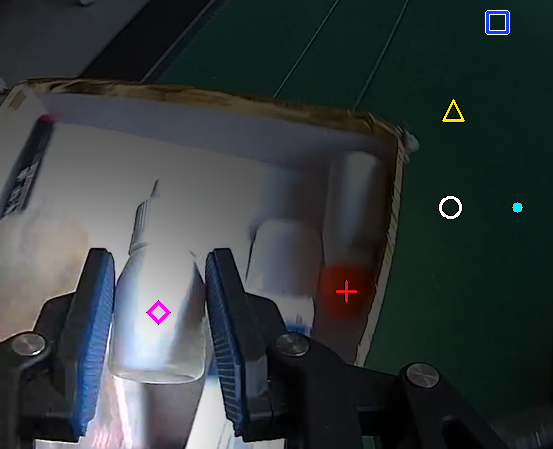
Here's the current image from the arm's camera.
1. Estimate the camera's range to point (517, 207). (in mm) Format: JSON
{"value_mm": 192}
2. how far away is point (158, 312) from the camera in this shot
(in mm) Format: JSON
{"value_mm": 102}
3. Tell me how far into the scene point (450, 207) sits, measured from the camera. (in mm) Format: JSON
{"value_mm": 200}
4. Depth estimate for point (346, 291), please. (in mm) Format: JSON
{"value_mm": 171}
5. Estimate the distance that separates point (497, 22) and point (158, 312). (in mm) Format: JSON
{"value_mm": 268}
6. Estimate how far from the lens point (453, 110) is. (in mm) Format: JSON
{"value_mm": 220}
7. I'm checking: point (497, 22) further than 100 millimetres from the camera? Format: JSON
{"value": true}
